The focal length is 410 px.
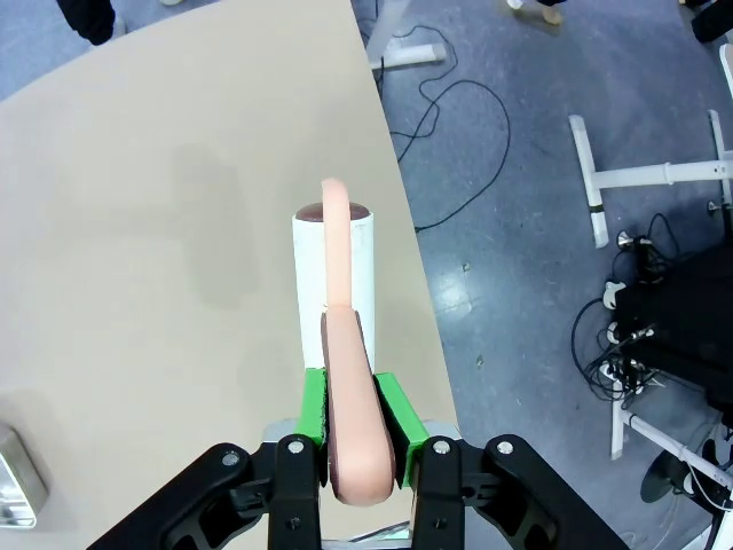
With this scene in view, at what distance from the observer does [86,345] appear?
1.163ft

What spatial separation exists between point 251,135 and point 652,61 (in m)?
1.975

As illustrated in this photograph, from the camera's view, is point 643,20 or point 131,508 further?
point 643,20

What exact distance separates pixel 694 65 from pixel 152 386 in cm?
251.3

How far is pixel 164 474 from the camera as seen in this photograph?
383 mm

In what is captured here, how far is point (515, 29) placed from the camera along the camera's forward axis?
4.229 ft

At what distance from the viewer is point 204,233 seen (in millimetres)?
360

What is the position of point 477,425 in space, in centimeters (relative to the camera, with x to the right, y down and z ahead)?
(40.9, 53.3, 145.0)

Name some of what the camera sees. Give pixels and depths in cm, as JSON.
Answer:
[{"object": "white roll", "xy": [310, 276], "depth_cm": 20.5}]

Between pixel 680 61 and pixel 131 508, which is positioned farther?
pixel 680 61

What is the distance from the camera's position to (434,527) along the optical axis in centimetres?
7.7

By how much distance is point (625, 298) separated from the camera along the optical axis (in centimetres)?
136.0

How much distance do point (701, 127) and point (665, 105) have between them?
0.304 meters

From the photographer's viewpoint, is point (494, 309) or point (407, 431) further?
point (494, 309)

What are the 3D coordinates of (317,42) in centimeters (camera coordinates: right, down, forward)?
(-4.7, -22.9, 35.1)

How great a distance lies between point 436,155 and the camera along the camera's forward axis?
1.305 m

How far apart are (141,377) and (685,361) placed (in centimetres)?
138.0

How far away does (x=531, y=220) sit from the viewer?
138.2cm
